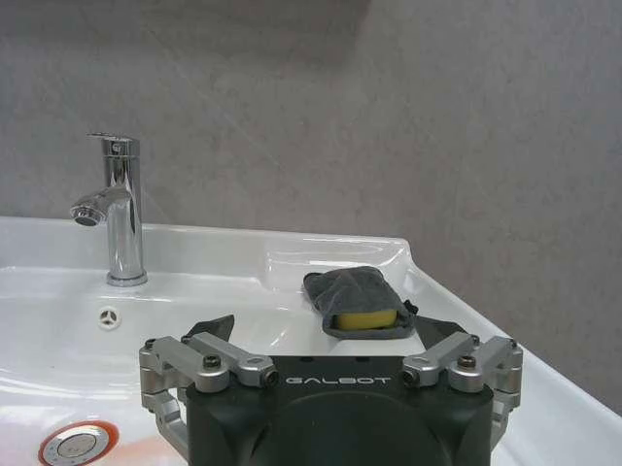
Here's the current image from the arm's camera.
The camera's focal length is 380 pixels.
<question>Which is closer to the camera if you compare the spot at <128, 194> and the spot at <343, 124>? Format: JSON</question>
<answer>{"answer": "spot at <128, 194>"}</answer>
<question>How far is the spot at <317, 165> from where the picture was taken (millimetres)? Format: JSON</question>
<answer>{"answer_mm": 577}</answer>
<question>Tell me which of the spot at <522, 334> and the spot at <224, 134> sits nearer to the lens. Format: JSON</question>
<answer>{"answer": "spot at <224, 134>"}</answer>
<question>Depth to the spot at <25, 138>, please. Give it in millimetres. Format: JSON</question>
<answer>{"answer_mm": 529}</answer>
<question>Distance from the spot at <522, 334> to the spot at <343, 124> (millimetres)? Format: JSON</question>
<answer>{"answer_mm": 490}</answer>
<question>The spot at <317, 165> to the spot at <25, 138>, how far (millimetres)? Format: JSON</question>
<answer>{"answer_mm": 415}</answer>
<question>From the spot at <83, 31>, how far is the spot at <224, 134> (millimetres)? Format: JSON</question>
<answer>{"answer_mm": 229}</answer>
